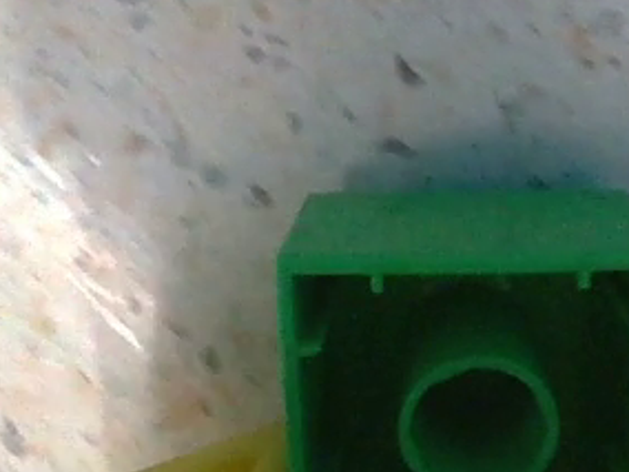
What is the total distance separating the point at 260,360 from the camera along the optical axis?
9.7 cm

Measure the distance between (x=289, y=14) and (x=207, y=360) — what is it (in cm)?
3.8

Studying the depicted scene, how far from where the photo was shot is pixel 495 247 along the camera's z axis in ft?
0.231

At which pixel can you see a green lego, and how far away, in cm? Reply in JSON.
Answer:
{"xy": [483, 422], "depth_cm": 8.3}

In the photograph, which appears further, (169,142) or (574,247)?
(169,142)

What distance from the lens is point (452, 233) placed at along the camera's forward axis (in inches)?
2.92

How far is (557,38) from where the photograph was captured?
0.269 feet

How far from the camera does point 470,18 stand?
83 millimetres

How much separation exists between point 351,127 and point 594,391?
1.43 inches

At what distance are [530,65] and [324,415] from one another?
39 millimetres

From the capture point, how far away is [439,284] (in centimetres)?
8.7

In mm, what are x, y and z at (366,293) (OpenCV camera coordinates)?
(5, 6, 89)

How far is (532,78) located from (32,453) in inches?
2.67

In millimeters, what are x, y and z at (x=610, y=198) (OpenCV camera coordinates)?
(29, -4, 81)

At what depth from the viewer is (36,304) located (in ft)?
0.320

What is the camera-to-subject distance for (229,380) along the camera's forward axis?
3.85 inches

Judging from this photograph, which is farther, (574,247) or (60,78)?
(60,78)
